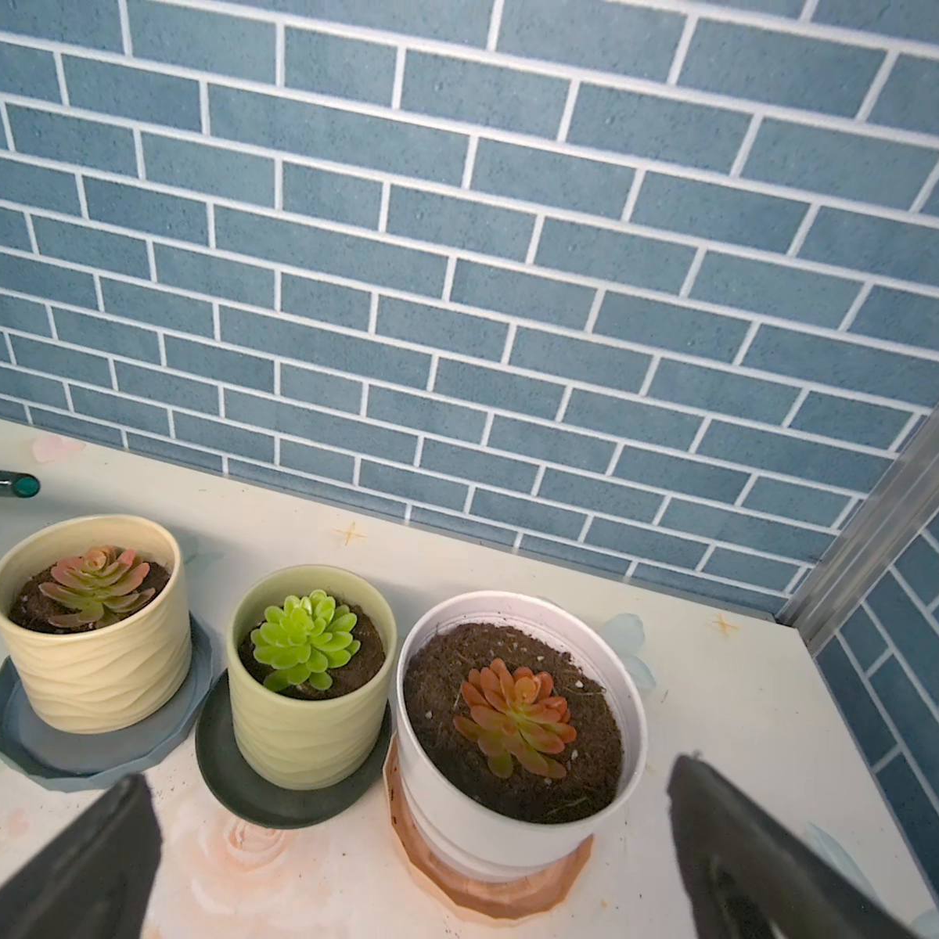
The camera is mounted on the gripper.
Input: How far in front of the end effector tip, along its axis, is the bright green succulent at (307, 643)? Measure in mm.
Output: Around 182mm forward.
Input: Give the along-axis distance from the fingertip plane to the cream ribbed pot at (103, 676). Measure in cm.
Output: The cream ribbed pot at (103, 676): 16.8cm.
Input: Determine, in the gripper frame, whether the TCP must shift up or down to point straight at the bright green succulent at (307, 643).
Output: Move down.
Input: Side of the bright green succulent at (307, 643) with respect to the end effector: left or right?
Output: Left!
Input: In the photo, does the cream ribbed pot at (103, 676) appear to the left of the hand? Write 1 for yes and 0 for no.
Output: 1
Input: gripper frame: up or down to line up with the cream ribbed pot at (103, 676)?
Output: Move the gripper down.
